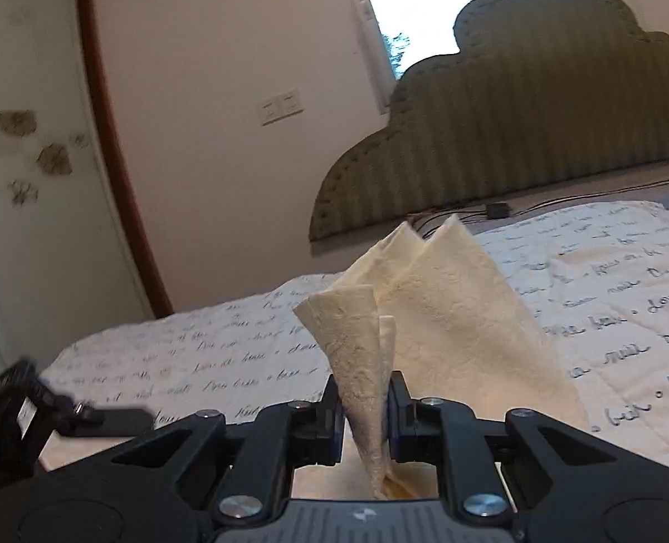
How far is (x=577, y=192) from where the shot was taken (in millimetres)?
1160

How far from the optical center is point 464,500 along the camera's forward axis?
0.181 feet

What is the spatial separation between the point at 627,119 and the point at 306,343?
1400mm

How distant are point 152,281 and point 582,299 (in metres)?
1.65

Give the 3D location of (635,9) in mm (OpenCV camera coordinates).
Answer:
(1117, -1039, 1043)

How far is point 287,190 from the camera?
1496 mm

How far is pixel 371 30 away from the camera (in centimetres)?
131.2

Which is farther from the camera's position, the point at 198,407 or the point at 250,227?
the point at 250,227

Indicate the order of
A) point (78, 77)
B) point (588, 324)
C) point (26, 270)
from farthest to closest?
point (78, 77)
point (26, 270)
point (588, 324)

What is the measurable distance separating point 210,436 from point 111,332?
879mm

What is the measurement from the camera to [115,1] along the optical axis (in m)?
1.41

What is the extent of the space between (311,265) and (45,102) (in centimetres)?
123.9

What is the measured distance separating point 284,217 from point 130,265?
69.5 cm

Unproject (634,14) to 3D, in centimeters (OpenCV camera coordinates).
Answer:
(107.2, -97.9, 101.7)

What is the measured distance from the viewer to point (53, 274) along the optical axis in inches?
46.21

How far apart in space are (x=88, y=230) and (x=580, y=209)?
5.125 feet

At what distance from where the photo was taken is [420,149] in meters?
1.34

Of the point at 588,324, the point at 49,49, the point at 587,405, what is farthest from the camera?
the point at 49,49

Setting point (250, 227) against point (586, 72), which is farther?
point (250, 227)

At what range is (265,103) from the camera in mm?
1433

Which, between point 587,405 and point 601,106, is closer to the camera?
point 587,405

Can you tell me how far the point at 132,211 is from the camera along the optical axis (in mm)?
1596

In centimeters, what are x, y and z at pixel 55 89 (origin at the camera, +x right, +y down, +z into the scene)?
(-110.9, -72.2, 125.7)
